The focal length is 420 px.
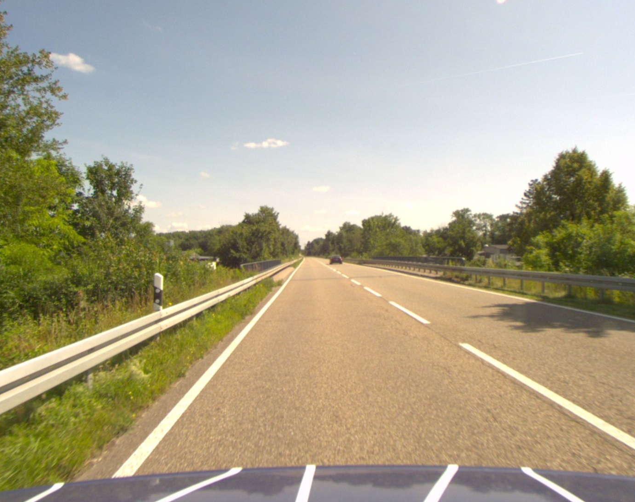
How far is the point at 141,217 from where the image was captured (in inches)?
929

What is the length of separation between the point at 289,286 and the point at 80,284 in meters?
11.9

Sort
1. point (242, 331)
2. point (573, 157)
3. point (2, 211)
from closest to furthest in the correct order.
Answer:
point (242, 331)
point (2, 211)
point (573, 157)

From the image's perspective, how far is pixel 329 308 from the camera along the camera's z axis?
42.4ft

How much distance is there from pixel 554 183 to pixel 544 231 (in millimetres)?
3805

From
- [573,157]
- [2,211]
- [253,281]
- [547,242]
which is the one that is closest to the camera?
[2,211]

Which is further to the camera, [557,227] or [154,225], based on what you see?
[557,227]

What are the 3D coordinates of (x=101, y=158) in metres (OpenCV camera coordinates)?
(-11.45, -4.84, 22.11)

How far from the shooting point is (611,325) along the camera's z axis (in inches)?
350

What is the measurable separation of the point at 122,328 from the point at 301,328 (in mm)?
4230

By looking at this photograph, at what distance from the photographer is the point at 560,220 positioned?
29643 millimetres

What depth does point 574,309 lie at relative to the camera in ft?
36.5

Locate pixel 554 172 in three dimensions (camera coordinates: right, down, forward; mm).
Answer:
(18385, -6009, 33070)

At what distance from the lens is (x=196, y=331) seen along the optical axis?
8.02 metres

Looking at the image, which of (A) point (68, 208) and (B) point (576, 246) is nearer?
(A) point (68, 208)

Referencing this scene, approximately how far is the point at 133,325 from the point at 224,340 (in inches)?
135

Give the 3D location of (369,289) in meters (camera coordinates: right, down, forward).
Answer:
(2.33, 1.76, 18.87)

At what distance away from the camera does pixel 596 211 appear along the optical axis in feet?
96.1

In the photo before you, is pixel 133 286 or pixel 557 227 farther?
pixel 557 227

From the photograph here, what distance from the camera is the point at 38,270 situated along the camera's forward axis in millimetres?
12380

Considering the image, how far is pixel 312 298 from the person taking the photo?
16.3 metres

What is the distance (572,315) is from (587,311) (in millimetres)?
683

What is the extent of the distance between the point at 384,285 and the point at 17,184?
15802 mm
